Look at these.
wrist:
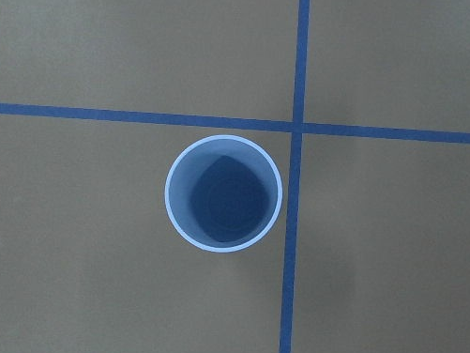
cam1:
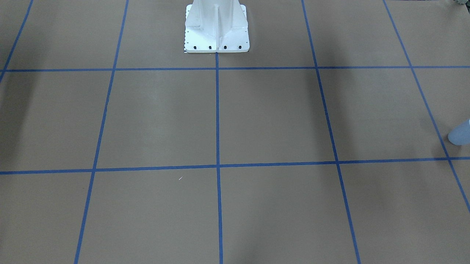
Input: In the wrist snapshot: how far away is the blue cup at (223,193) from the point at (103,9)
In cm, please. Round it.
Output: 21
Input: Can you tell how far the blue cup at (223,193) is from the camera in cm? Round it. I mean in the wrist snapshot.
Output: 40
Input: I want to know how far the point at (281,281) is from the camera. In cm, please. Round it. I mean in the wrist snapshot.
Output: 39
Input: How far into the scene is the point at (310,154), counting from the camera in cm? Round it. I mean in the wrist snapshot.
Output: 40
